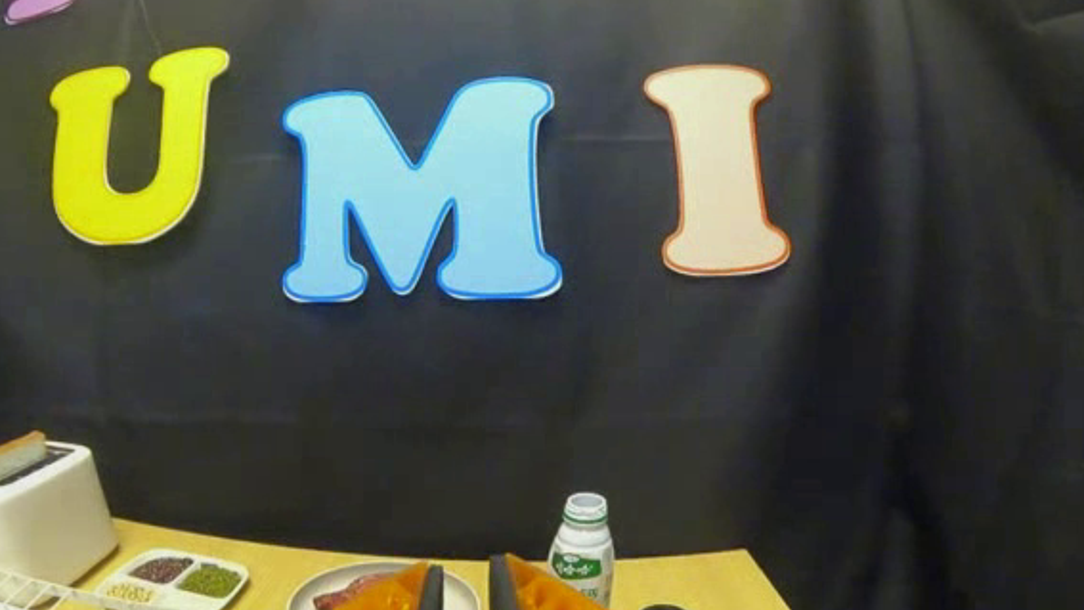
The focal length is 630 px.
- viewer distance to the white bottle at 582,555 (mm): 465
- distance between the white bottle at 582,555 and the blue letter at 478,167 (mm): 486
